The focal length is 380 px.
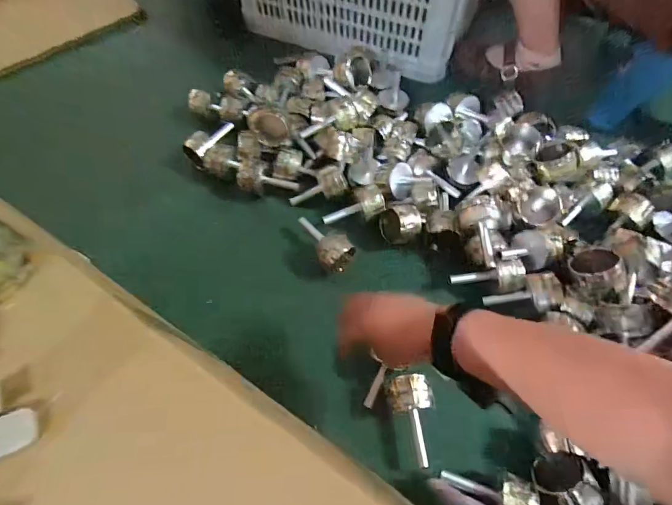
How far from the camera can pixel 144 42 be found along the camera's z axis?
110.5 cm

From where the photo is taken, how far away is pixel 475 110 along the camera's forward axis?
74.3 centimetres

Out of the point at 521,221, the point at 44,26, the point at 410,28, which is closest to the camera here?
the point at 521,221

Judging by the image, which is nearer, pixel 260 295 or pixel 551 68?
pixel 260 295

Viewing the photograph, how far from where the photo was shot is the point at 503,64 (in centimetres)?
83.3

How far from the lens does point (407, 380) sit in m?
0.495

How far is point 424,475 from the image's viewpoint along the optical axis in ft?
1.531

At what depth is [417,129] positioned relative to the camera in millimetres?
704

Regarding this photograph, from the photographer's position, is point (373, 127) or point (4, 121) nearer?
point (373, 127)

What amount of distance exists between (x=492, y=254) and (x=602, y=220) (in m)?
0.234

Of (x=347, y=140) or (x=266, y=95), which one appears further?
(x=266, y=95)

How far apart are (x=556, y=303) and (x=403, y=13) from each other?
0.633 m

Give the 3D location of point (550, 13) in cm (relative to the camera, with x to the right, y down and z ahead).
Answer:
(41.1, -45.8, 73.0)

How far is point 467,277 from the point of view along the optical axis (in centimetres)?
58.4

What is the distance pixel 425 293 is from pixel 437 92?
15.76 inches

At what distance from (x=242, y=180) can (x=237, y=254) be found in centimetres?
13.9

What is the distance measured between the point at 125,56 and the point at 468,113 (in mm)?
967

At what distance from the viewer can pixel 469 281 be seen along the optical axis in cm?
58.4

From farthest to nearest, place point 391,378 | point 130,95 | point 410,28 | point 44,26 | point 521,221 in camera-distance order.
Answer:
1. point 44,26
2. point 130,95
3. point 410,28
4. point 521,221
5. point 391,378

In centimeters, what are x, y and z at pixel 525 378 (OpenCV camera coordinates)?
(14.2, 9.4, 28.5)

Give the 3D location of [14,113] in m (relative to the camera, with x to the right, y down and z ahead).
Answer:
(-0.736, -0.318, 0.873)

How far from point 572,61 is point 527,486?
0.778m

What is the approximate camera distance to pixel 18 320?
251 millimetres
